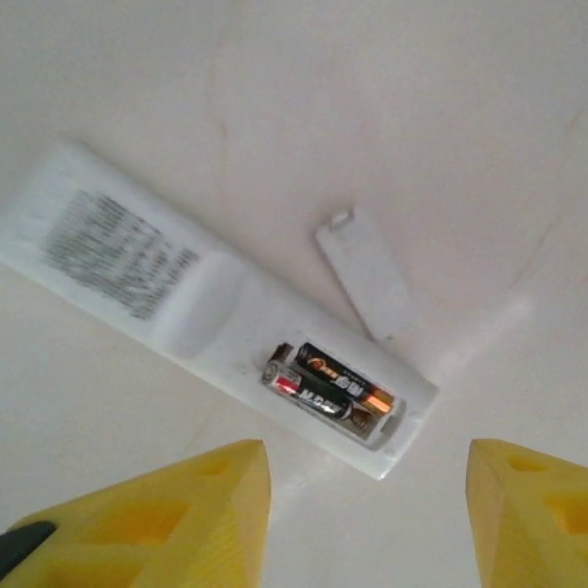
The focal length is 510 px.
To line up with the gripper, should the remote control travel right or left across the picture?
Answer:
Right.
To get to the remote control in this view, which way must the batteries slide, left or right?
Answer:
Left.
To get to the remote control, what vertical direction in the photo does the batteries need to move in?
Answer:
Up.
